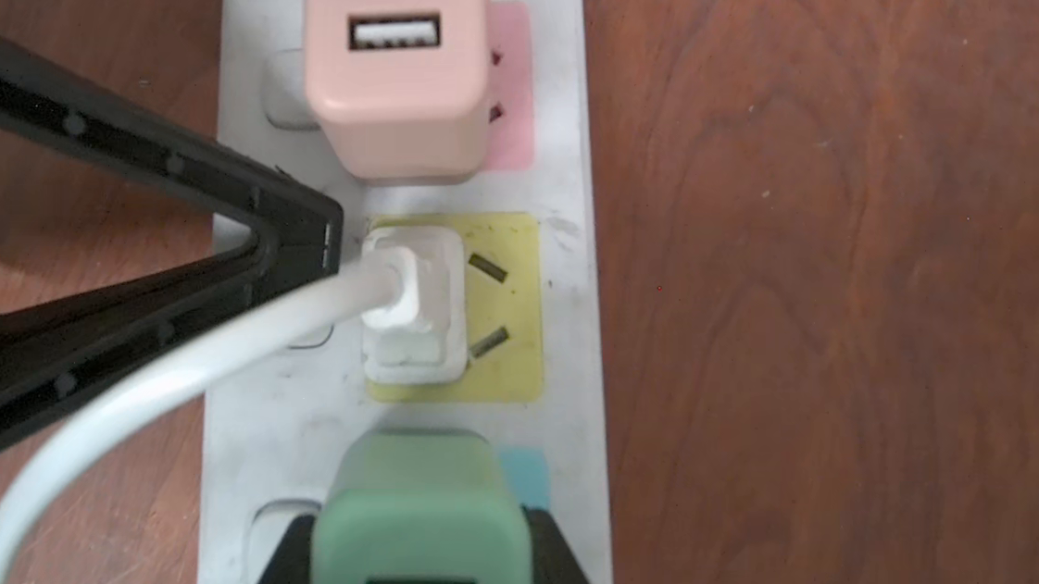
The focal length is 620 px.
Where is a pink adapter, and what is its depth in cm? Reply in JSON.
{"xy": [395, 43], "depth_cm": 8.4}
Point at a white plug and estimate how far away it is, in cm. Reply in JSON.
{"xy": [414, 332], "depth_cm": 10.8}
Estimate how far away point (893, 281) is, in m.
0.14
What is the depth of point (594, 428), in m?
0.12
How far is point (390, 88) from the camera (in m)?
0.08
